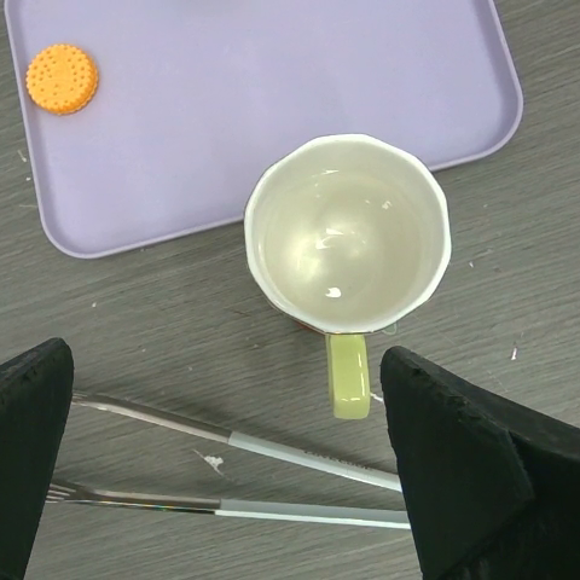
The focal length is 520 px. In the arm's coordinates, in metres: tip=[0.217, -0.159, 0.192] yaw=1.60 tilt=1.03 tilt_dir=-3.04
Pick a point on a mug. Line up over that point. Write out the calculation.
Mug: at (347, 214)
Spot straight below the gripper: (264, 364)
Error right in the picture ≈ 0.049 m
Error up in the picture ≈ 0.082 m
Picture right, in the arm's axes = (cos(yaw), sin(yaw)) = (cos(1.60), sin(1.60)) = (-0.029, 1.000)
Picture up, in the arm's axes = (-sin(yaw), cos(yaw)) = (-1.000, -0.029)
Move = error right * picture right + error up * picture up = 0.049 * (-0.029, 1.000) + 0.082 * (-1.000, -0.029) = (-0.083, 0.047) m
New position = tip + move = (0.217, -0.159) + (-0.083, 0.047) = (0.134, -0.112) m
Length of the move = sqrt((-0.083)^2 + 0.047^2) = 0.095 m
Lined up before moving (within 0.02 m)? 0.095 >= 0.02, so no
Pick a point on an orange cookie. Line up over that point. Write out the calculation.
Orange cookie: at (63, 77)
Spot straight below the gripper: (264, 364)
Error right in the picture ≈ -0.131 m
Error up in the picture ≈ 0.191 m
Picture right, in the arm's axes = (cos(yaw), sin(yaw)) = (cos(1.60), sin(1.60)) = (-0.029, 1.000)
Picture up, in the arm's axes = (-sin(yaw), cos(yaw)) = (-1.000, -0.029)
Move = error right * picture right + error up * picture up = -0.131 * (-0.029, 1.000) + 0.191 * (-1.000, -0.029) = (-0.187, -0.137) m
New position = tip + move = (0.217, -0.159) + (-0.187, -0.137) = (0.030, -0.296) m
Length of the move = sqrt((-0.187)^2 + (-0.137)^2) = 0.232 m
Lined up before moving (within 0.02 m)? 0.232 >= 0.02, so no
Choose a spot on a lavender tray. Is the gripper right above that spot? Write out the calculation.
Lavender tray: at (237, 77)
Spot straight below the gripper: (264, 364)
Error right in the picture ≈ -0.016 m
Error up in the picture ≈ 0.187 m
Picture right, in the arm's axes = (cos(yaw), sin(yaw)) = (cos(1.60), sin(1.60)) = (-0.029, 1.000)
Picture up, in the arm's axes = (-sin(yaw), cos(yaw)) = (-1.000, -0.029)
Move = error right * picture right + error up * picture up = -0.016 * (-0.029, 1.000) + 0.187 * (-1.000, -0.029) = (-0.187, -0.021) m
New position = tip + move = (0.217, -0.159) + (-0.187, -0.021) = (0.030, -0.180) m
Length of the move = sqrt((-0.187)^2 + (-0.021)^2) = 0.188 m
Lined up (within 0.02 m)? 0.188 >= 0.02, so no
